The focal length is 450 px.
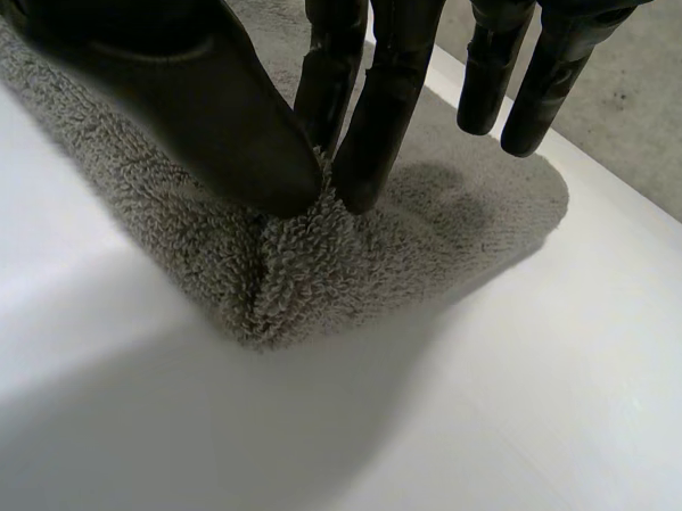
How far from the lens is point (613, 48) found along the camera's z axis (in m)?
0.541

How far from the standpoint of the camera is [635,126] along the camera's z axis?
0.548 metres

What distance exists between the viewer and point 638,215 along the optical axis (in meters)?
0.467

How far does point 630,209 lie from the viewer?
0.468 metres

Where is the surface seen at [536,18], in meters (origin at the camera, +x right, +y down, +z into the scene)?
(0.262, -0.318, 0.587)

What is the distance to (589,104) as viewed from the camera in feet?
1.876

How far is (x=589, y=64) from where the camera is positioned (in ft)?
1.836

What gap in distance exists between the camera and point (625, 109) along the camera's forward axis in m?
0.549

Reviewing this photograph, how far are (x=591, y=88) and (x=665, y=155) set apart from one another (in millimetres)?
123

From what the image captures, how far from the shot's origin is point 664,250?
42.9 centimetres

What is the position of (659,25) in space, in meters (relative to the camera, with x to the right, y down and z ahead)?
(0.371, -0.268, 0.508)

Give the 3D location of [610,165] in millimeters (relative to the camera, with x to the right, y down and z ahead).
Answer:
(352, -117, 574)

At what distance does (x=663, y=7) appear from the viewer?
1.647 ft
